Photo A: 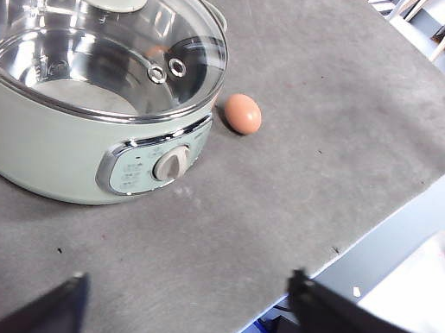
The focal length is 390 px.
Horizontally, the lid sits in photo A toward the left.
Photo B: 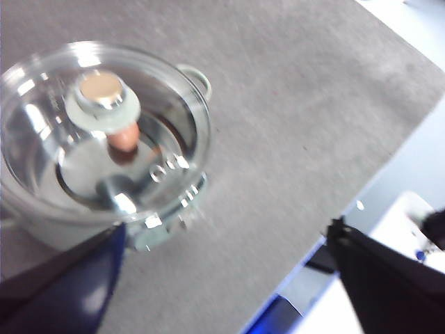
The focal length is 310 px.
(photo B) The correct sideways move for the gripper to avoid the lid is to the right.
